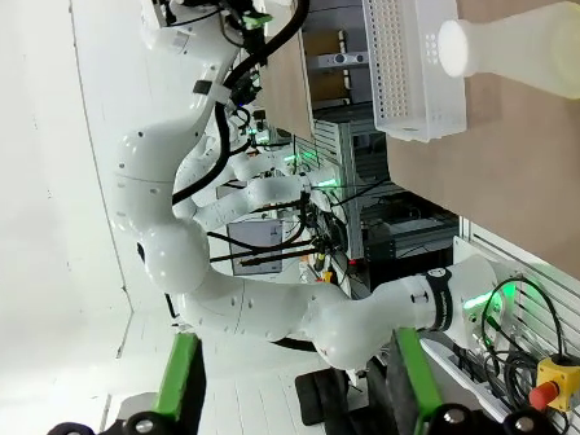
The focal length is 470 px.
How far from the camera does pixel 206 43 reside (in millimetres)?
664

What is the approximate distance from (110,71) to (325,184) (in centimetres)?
324.4

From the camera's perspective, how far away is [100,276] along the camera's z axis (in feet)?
15.130

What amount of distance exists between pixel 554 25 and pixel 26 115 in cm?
475.6

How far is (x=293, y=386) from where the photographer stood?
330.9 centimetres

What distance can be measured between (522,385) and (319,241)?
1467 millimetres

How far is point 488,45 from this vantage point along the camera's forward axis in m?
0.362

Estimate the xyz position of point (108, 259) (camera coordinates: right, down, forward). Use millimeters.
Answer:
(-1882, 431, 4603)

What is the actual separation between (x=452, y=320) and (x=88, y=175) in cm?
426.0

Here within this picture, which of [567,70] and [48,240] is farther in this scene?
[48,240]

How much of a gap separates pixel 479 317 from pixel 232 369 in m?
2.978

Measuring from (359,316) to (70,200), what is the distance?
14.052ft

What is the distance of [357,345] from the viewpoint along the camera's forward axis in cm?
77.6

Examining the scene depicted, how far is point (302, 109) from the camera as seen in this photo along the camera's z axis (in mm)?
1845

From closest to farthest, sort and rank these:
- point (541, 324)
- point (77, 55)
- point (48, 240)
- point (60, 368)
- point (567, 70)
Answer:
point (567, 70)
point (541, 324)
point (60, 368)
point (77, 55)
point (48, 240)

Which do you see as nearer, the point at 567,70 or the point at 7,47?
the point at 567,70

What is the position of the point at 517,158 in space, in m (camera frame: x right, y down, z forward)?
(0.301, -0.079, 0.569)

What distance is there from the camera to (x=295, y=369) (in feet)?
11.463

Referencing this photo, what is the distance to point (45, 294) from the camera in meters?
4.486

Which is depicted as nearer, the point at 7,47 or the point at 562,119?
the point at 562,119

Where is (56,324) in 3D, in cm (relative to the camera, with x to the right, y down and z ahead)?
(-252.3, 114.8, 455.4)

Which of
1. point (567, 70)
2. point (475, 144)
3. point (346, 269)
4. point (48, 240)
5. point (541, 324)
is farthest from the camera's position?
point (48, 240)

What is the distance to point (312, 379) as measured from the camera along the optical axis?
10.127 feet
